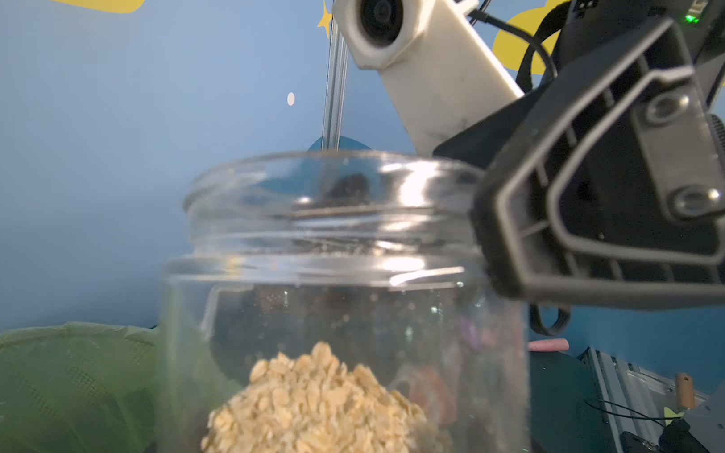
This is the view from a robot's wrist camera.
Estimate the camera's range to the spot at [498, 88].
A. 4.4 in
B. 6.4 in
A

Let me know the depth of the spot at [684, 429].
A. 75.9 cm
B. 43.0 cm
B

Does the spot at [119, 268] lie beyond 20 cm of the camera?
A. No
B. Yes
B

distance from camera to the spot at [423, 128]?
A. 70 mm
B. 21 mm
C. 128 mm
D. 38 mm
C

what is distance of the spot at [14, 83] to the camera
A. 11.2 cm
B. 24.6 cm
B

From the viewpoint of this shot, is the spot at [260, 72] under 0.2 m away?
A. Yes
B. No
B

